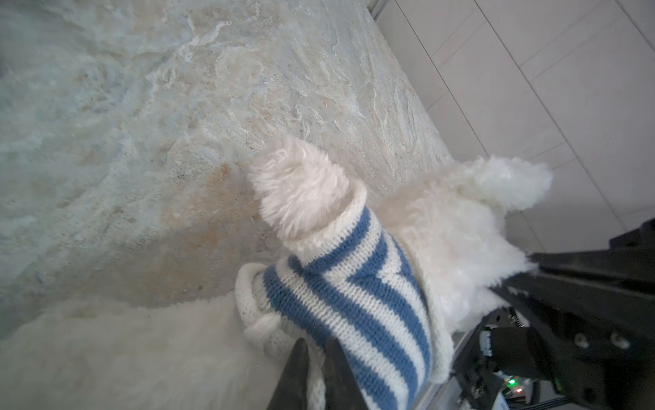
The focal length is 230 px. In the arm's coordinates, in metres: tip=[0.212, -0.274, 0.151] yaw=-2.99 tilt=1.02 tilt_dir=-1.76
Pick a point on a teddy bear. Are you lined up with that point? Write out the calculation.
Teddy bear: at (385, 275)
Spot straight below the gripper: (236, 346)
Offset right in the image ≈ 0.025 m
Offset up in the image ≈ 0.027 m
Image right, in the arm's axes = (cos(yaw), sin(yaw)) = (cos(-2.99), sin(-2.99)) = (-0.989, -0.151)
Image up, in the arm's axes = (-sin(yaw), cos(yaw)) = (0.151, -0.989)
Move = offset right * image right + offset up * image up = 0.025 * (-0.989, -0.151) + 0.027 * (0.151, -0.989) = (-0.021, -0.030) m
New position = tip + move = (0.212, -0.274) + (-0.021, -0.030) = (0.191, -0.304) m
Length of the move = sqrt((-0.021)^2 + (-0.030)^2) = 0.037 m
Lined up (within 0.02 m)? 0.037 >= 0.02, so no
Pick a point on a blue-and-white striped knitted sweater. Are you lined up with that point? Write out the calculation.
Blue-and-white striped knitted sweater: at (342, 289)
Spot straight below the gripper: (236, 346)
Offset right in the image ≈ 0.006 m
Offset up in the image ≈ 0.021 m
Image right, in the arm's axes = (cos(yaw), sin(yaw)) = (cos(-2.99), sin(-2.99)) = (-0.989, -0.151)
Image up, in the arm's axes = (-sin(yaw), cos(yaw)) = (0.151, -0.989)
Move = offset right * image right + offset up * image up = 0.006 * (-0.989, -0.151) + 0.021 * (0.151, -0.989) = (-0.003, -0.022) m
New position = tip + move = (0.212, -0.274) + (-0.003, -0.022) = (0.209, -0.296) m
Length of the move = sqrt((-0.003)^2 + (-0.022)^2) = 0.022 m
Lined up (within 0.02 m)? 0.022 >= 0.02, so no
